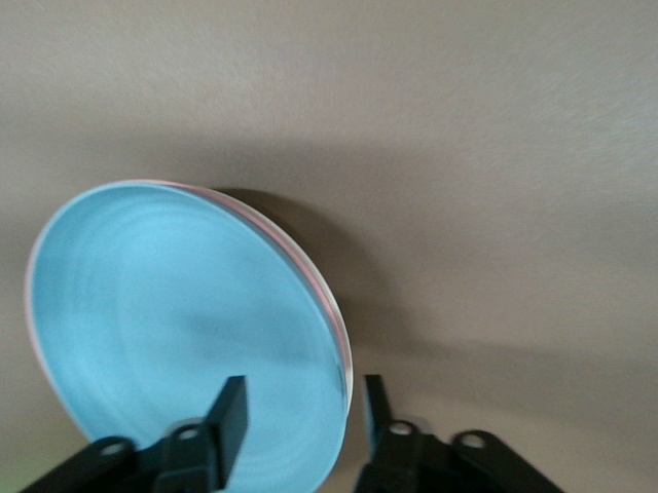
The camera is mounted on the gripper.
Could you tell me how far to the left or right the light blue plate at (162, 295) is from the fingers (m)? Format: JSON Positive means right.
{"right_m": -0.085}
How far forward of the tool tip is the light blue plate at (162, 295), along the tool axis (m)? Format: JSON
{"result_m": 0.068}
